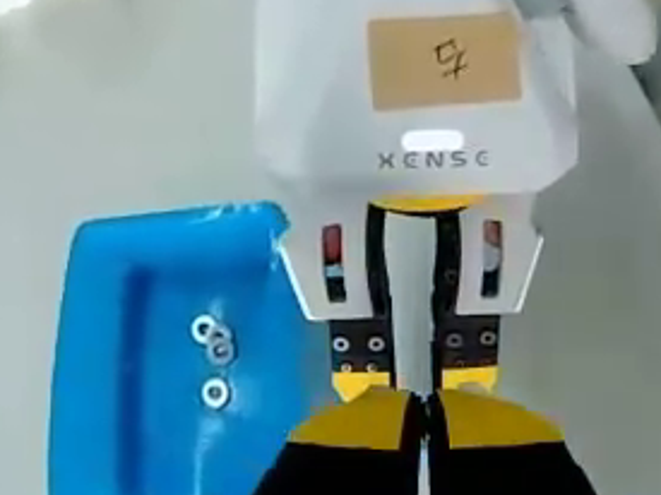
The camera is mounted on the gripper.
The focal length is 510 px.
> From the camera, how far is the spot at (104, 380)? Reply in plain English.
The distance between the lens and the spot at (104, 380) is 25.1 centimetres.
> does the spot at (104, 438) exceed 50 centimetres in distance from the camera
No
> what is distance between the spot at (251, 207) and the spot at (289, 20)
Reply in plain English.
The estimated distance from the spot at (289, 20) to the spot at (251, 207) is 15.3 centimetres.
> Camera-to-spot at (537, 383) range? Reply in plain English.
The depth at the spot at (537, 383) is 23.2 centimetres.
